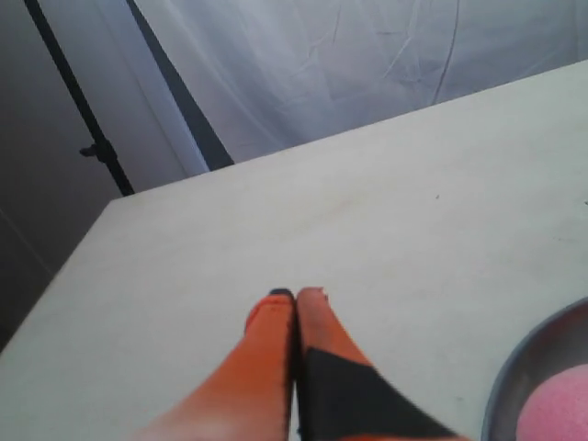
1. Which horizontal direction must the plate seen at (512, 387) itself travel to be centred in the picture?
Left.
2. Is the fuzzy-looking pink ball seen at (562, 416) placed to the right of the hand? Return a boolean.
True
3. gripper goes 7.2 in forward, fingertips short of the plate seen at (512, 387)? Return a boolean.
False
